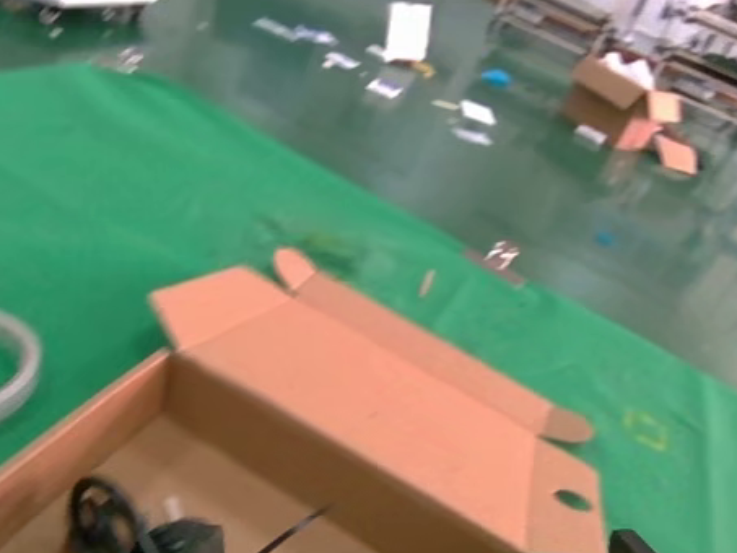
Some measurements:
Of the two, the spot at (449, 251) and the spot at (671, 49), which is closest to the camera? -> The spot at (449, 251)
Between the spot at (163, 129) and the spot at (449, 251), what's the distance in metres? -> ~0.35 metres
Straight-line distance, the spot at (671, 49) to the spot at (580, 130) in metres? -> ~2.64 metres
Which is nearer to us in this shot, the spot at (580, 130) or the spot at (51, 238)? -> The spot at (51, 238)
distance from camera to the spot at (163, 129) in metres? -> ~0.71 metres
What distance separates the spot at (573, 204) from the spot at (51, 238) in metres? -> ~3.24 metres
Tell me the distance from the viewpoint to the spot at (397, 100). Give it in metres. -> ~3.78 metres
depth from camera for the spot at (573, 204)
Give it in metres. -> ~3.43 metres
